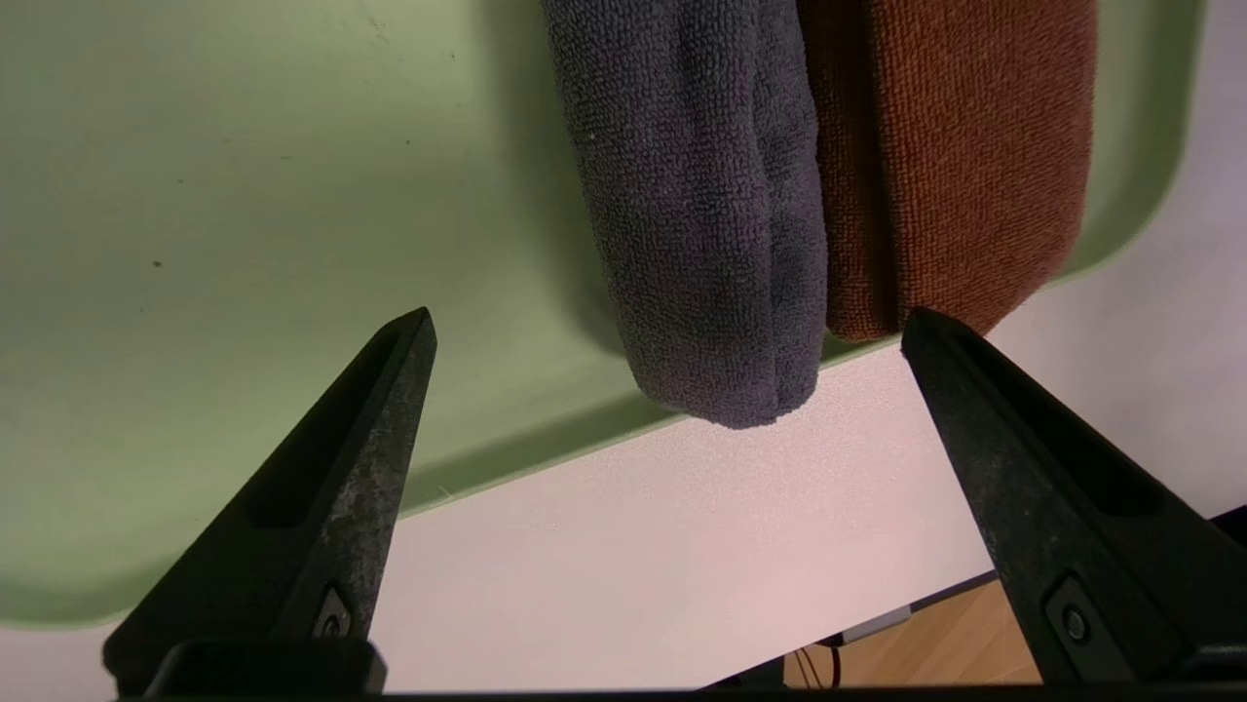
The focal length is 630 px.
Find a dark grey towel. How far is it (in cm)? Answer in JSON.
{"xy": [682, 69], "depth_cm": 11.6}
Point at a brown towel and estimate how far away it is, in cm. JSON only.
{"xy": [950, 79], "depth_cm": 12.9}
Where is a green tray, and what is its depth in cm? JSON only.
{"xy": [287, 172], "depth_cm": 15.1}
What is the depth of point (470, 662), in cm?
22.5
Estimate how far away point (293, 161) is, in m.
0.15
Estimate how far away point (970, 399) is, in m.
0.10
